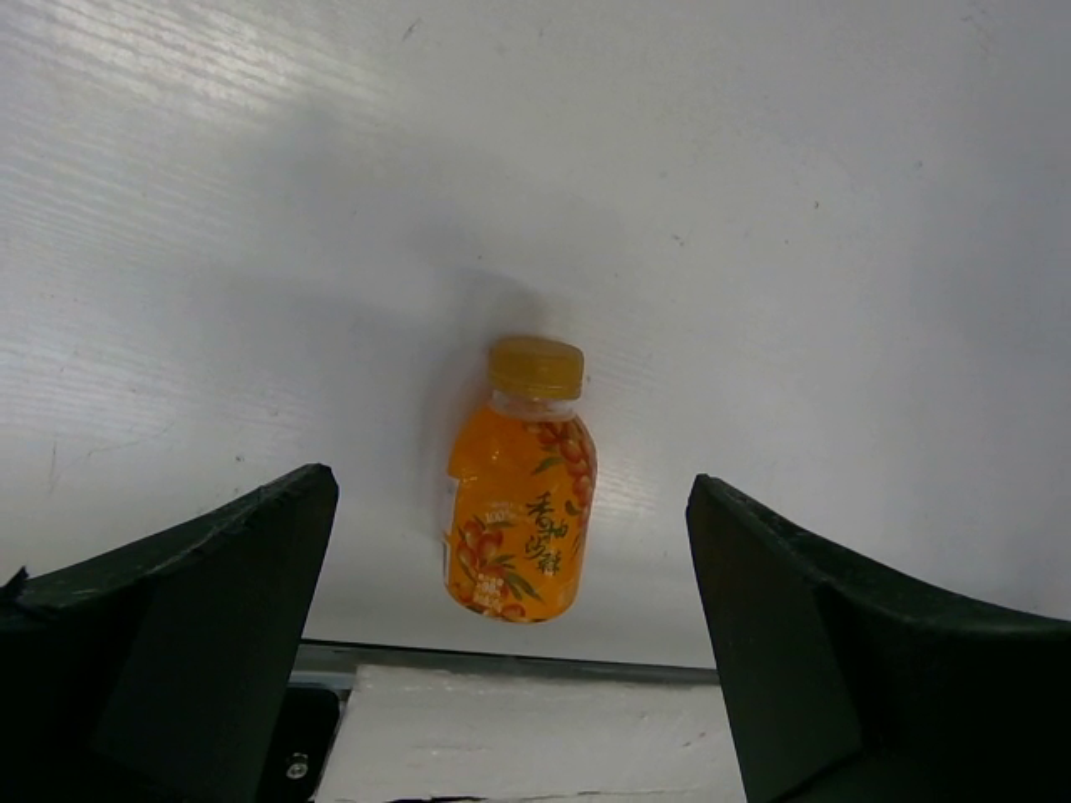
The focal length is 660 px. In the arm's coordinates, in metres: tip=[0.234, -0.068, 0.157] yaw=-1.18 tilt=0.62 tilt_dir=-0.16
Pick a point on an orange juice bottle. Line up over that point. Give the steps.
Orange juice bottle: at (522, 460)
Going straight down, the gripper lands at: (402, 332)
Error right in the picture ≈ 0.037 m
Error up in the picture ≈ -0.044 m
Picture right, in the arm's axes = (cos(yaw), sin(yaw)) = (cos(-1.18), sin(-1.18)) = (0.381, -0.925)
Picture up, in the arm's axes = (-sin(yaw), cos(yaw)) = (0.925, 0.381)
Move = error right * picture right + error up * picture up = 0.037 * (0.381, -0.925) + (-0.044) * (0.925, 0.381) = (-0.027, -0.051) m
New position = tip + move = (0.234, -0.068) + (-0.027, -0.051) = (0.207, -0.119) m
Distance to move = sqrt((-0.027)^2 + (-0.051)^2) = 0.058 m
Lined up to begin with (within 0.02 m)? 0.058 >= 0.02, so no
